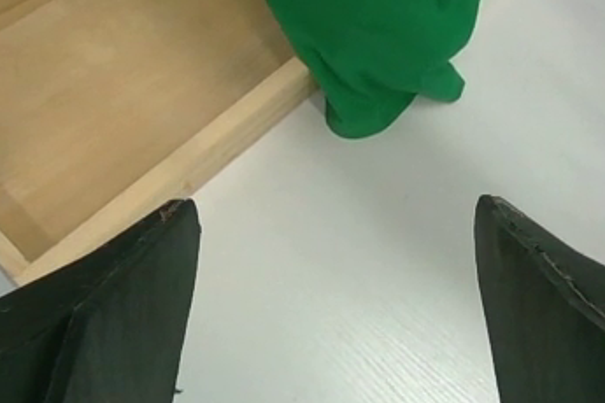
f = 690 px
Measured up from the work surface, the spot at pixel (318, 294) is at 0 mm.
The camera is 483 mm above the work surface.
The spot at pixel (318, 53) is 59 mm above the work surface.
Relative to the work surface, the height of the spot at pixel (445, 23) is 73 mm.
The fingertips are 348 mm off the work surface.
